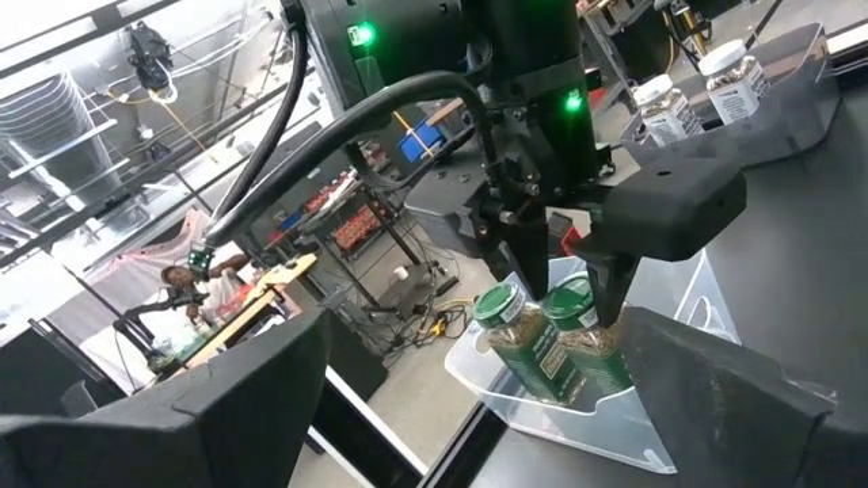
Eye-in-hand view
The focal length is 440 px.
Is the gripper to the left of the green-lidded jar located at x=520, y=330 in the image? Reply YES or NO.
YES
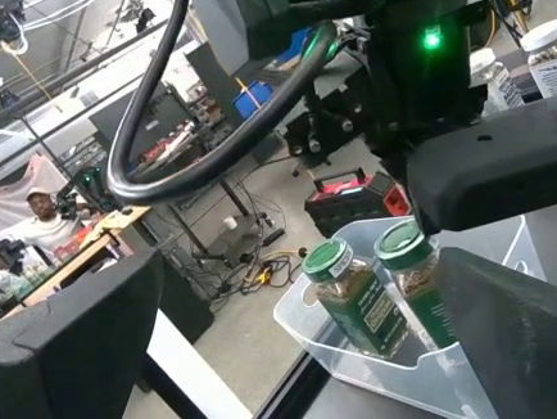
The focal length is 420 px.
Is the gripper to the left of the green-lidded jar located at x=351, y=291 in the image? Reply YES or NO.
YES
